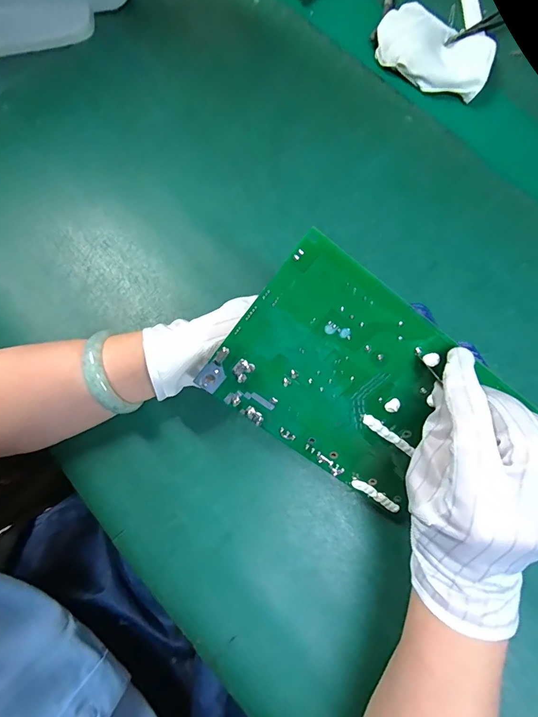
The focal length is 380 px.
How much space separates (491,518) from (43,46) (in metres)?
0.609

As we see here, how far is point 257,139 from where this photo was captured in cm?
40.0

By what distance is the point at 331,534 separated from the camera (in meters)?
0.324

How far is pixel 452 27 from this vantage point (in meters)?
0.420

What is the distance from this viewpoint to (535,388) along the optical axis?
13.69 inches

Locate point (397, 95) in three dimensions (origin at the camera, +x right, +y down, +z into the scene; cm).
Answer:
(14.2, -29.0, 41.1)

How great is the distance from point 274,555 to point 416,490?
0.152 m

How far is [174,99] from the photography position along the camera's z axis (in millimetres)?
410

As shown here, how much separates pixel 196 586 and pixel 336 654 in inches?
4.85

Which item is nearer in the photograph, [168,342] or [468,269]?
[168,342]

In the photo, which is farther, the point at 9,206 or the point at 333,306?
the point at 9,206

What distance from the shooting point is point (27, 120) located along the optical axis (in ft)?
1.309

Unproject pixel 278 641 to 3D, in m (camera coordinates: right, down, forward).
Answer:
(0.008, 0.226, 0.307)

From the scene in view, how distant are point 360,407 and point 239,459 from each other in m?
0.128

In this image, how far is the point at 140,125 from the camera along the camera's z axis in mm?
407

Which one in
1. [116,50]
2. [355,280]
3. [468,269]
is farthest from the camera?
[116,50]

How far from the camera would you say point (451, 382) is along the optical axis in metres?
0.214

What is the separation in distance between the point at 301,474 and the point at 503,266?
0.286 m

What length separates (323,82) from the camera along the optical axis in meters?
0.418

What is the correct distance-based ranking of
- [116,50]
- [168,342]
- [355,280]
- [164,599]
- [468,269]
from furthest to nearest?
[116,50] > [468,269] > [164,599] > [168,342] > [355,280]

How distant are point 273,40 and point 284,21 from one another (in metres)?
0.033

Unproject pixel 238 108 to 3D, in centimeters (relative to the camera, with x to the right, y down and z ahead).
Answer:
(-3.3, -27.4, 41.0)

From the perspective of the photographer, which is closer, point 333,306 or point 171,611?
point 333,306
